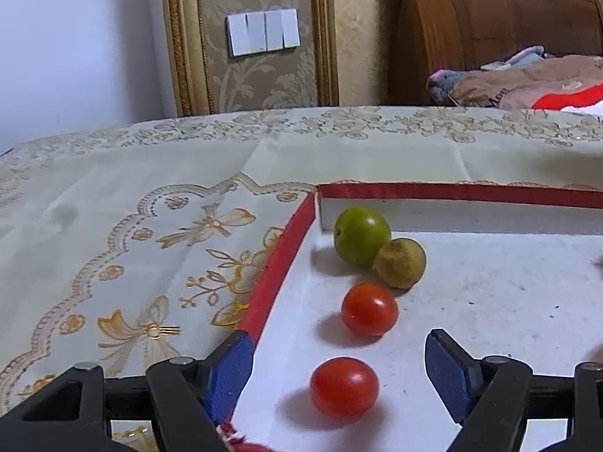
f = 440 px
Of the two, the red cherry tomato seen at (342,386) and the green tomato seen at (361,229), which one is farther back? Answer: the green tomato
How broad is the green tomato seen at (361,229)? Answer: approximately 3.0 cm
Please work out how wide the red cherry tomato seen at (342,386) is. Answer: approximately 2.7 cm
